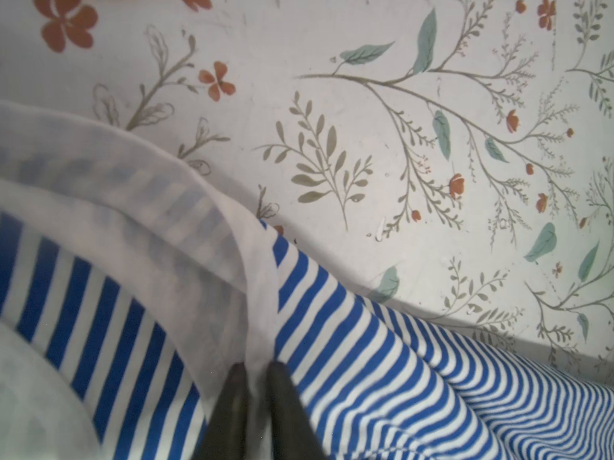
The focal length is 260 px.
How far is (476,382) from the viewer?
150 mm

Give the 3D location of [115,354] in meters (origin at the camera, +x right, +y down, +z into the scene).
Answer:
(-0.064, 0.039, 0.078)

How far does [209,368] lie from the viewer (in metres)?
0.090

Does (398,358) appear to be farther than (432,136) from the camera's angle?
No

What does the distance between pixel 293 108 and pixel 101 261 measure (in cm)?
8.5

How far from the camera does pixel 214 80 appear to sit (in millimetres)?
88

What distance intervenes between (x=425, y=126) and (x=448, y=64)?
31 mm

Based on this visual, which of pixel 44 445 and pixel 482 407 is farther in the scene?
pixel 482 407

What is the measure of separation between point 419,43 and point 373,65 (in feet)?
0.095

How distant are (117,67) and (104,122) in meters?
0.017

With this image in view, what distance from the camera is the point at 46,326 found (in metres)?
0.068

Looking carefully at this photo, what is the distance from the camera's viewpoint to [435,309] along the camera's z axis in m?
0.155

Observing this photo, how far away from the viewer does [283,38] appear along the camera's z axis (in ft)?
0.326

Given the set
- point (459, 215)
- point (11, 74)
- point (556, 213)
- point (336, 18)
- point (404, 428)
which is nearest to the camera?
point (11, 74)

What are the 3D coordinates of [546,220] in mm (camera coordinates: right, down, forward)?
(149, -6, 196)

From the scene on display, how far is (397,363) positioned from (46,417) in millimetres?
128

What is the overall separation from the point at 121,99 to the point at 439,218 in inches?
5.91

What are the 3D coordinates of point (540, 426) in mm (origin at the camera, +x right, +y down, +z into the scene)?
(135, 109, 183)

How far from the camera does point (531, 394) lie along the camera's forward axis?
17.1cm

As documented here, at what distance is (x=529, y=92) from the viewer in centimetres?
17.5

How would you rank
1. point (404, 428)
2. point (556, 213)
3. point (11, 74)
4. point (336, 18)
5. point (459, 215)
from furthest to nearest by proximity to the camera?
point (556, 213) > point (459, 215) > point (404, 428) > point (336, 18) > point (11, 74)

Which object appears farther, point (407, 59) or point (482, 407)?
point (482, 407)

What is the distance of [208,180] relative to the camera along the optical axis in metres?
0.090
